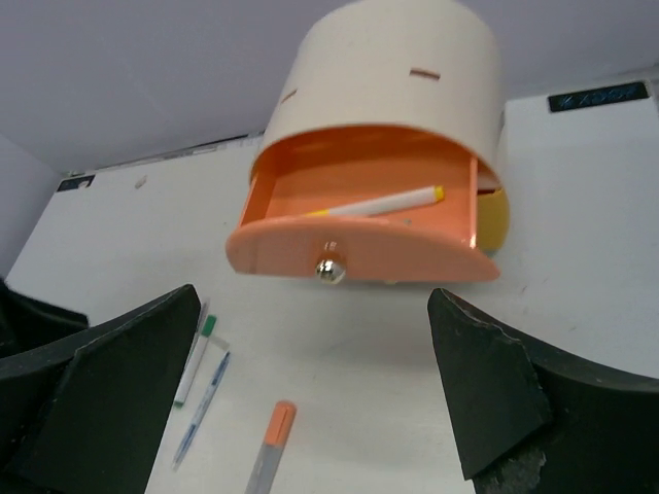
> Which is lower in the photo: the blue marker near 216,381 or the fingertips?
the blue marker near 216,381
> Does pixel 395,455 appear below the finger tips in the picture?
yes
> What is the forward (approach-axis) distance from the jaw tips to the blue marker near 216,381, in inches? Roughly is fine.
4 in
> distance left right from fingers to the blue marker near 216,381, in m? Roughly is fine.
0.14 m to the left
